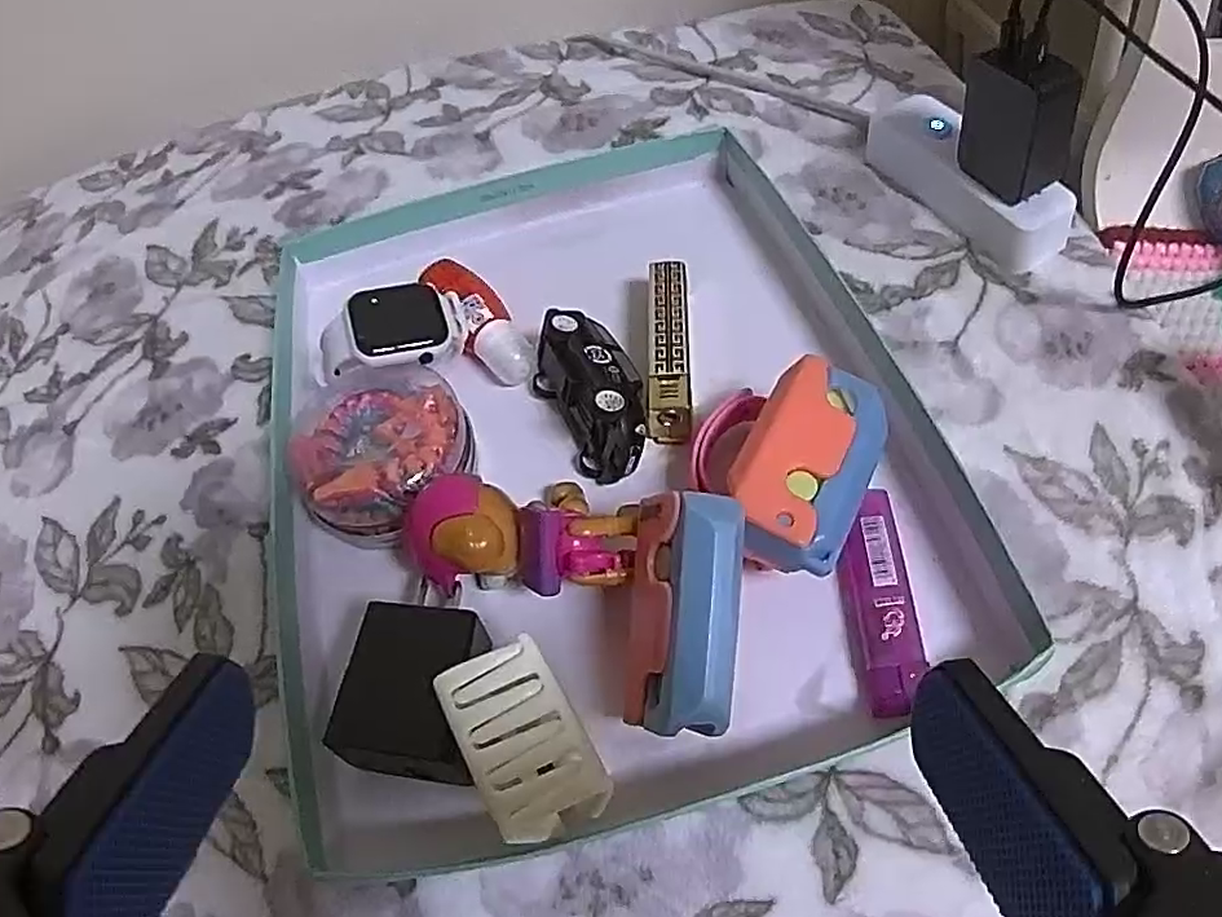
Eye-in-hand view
Q: If you widened the canvas to add room next to the black toy car on the side away from the black cube at pixel (384,727), which edge would you extend, right or left?
A: right
Q: If a robot asked for the leftmost of the black cube at pixel (384,727) and the black toy car picked the black cube at pixel (384,727), did it make a mistake?
A: no
Q: Ranking the objects by how close they appear to the image's bottom edge, closest first, does the black toy car rank above the black charger?
A: yes
